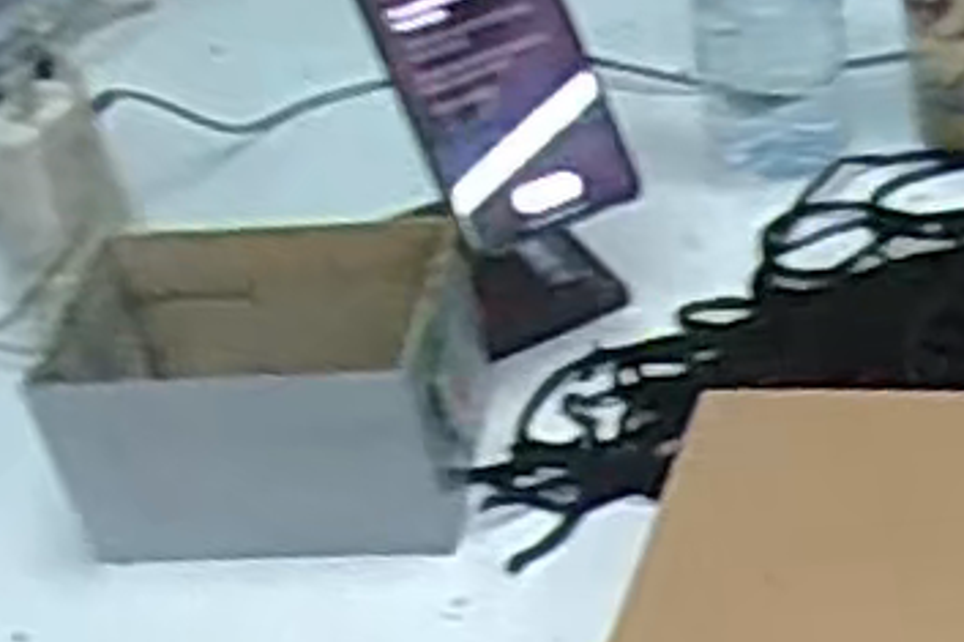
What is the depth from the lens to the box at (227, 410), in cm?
67.0
